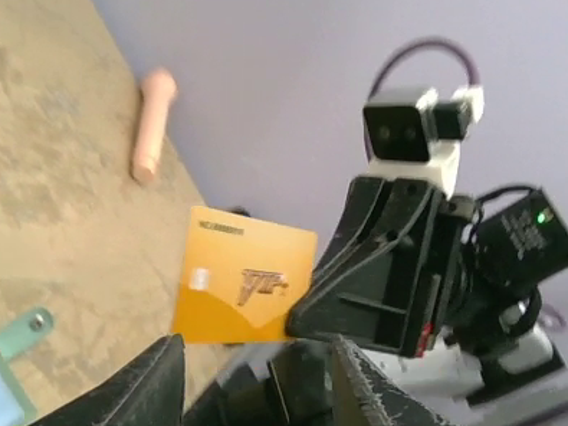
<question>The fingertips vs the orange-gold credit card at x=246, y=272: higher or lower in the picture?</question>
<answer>lower</answer>
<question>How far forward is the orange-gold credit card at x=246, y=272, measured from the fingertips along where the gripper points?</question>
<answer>7.2 cm</answer>
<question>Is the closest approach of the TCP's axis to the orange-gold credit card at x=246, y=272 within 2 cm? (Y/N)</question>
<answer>N</answer>
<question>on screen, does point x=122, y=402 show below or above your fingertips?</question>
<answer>below</answer>
